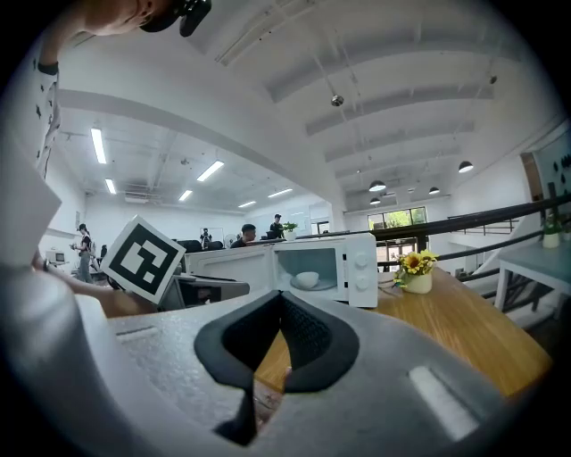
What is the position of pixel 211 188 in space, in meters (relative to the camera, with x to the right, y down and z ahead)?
(-3.128, -1.656, 5.367)

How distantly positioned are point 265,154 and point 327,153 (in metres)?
3.25

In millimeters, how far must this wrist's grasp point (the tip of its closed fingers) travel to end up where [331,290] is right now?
488

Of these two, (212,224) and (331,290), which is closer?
(331,290)

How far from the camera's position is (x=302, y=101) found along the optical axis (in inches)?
86.81

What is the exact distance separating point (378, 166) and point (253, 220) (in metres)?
6.00

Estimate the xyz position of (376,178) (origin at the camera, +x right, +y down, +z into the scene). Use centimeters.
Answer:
(407.8, -212.6, 502.4)

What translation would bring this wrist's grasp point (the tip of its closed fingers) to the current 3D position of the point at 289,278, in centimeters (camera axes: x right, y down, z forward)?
(4.1, 22.3, 59.9)

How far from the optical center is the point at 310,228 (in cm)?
560.3

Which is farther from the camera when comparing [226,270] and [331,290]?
[331,290]

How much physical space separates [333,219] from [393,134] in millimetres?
3625

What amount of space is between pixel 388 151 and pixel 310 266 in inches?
205.27

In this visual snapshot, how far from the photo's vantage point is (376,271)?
367 mm

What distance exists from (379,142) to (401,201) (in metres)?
3.08

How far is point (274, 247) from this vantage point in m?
0.62

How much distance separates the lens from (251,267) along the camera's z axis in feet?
1.75

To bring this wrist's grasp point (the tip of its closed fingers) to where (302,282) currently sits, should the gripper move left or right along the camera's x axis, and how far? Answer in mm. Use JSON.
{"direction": "right", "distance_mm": 92}

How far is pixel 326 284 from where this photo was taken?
1.876 ft

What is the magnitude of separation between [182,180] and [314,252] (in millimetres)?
5815

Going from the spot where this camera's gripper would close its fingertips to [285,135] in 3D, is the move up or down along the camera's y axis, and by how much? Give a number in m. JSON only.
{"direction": "up", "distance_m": 1.839}

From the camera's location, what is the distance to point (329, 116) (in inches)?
104.05

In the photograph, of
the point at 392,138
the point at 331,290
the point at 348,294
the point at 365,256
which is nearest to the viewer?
the point at 365,256

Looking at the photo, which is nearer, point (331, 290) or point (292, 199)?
point (331, 290)

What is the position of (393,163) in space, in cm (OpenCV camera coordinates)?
(409.5, -235.6, 396.7)

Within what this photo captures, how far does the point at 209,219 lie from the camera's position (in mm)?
6025

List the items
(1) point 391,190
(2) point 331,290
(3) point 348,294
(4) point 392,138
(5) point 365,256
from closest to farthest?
(5) point 365,256
(3) point 348,294
(2) point 331,290
(4) point 392,138
(1) point 391,190

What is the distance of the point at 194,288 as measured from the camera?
0.417ft
